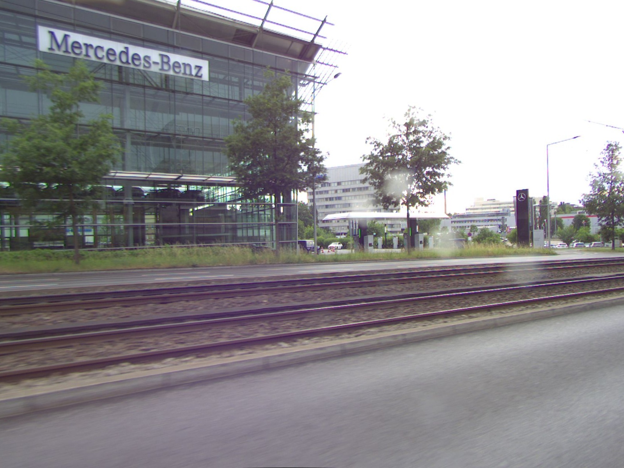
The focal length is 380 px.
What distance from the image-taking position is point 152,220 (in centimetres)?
3262

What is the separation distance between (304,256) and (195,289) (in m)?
15.7

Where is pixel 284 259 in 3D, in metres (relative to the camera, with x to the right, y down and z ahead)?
(-1.75, 1.52, 24.13)

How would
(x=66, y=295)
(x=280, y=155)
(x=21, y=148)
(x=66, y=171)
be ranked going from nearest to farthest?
(x=66, y=295), (x=21, y=148), (x=66, y=171), (x=280, y=155)

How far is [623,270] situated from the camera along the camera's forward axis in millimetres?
17914

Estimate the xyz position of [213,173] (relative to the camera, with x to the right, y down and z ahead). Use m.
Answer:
(-8.58, -5.03, 33.01)

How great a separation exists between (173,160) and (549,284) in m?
29.5

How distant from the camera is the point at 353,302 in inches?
333

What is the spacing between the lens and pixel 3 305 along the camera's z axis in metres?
6.57

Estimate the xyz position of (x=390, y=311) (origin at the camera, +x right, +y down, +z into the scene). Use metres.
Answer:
(1.65, 1.58, 8.25)

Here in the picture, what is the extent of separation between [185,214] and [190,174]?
89.5 ft

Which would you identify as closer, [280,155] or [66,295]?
[66,295]

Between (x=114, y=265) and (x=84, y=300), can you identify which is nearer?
(x=84, y=300)

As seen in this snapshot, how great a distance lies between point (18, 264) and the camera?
54.8 ft

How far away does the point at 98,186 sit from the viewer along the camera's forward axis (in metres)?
20.3

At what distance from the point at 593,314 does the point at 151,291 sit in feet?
31.3

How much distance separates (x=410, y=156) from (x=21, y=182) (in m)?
23.6

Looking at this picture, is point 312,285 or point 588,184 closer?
point 312,285

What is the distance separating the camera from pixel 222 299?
810cm

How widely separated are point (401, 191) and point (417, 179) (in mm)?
1433

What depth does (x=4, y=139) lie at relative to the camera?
646 inches

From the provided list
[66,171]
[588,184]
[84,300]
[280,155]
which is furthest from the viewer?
[588,184]

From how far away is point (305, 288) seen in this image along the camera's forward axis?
32.7 ft
